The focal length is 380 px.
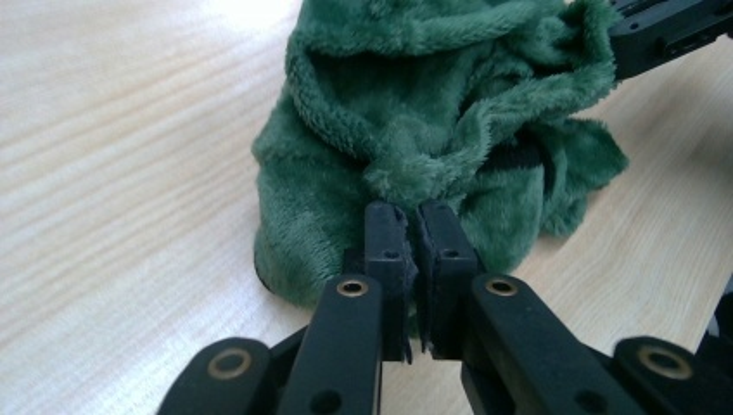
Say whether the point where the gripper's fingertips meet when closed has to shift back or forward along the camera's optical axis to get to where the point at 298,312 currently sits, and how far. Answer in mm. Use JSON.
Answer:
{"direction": "forward", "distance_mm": 30}

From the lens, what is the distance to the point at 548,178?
0.485 feet

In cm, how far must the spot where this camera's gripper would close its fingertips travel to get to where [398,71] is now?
4.9

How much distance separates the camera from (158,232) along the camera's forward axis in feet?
0.478

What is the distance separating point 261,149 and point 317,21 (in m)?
0.036

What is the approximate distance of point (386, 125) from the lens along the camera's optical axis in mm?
98

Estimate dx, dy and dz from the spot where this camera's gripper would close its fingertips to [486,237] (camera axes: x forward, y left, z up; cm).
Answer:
(1.7, -3.2, -0.4)

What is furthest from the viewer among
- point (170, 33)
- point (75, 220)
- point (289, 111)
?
point (170, 33)

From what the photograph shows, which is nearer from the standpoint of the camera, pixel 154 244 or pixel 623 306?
pixel 154 244

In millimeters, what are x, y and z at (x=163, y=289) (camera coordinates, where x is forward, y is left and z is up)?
(137, 74, -30)

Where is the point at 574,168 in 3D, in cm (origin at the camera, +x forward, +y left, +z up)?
(16.6, -9.4, 1.7)

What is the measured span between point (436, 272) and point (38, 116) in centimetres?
18.1

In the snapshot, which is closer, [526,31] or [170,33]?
[526,31]

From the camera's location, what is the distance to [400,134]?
9.6 cm

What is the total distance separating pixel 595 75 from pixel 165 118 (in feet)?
0.571

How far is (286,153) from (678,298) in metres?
0.198

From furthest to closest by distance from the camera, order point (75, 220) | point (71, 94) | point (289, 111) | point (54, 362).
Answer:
point (71, 94), point (75, 220), point (54, 362), point (289, 111)

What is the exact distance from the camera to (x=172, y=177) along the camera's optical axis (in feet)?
0.516

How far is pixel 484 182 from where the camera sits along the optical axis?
134mm

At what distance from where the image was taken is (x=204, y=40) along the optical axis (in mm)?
194

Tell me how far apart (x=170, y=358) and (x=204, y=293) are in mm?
24

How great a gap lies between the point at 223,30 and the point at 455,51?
0.141m

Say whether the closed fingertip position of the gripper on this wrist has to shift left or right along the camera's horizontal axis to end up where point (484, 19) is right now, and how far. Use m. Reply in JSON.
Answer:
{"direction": "right", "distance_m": 0.023}

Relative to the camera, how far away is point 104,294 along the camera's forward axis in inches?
5.20

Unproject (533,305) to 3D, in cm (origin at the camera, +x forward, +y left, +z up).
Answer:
(6.5, -2.9, -1.7)

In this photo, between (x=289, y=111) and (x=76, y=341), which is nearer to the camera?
(x=289, y=111)

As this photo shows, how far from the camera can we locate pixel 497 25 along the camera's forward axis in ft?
0.351
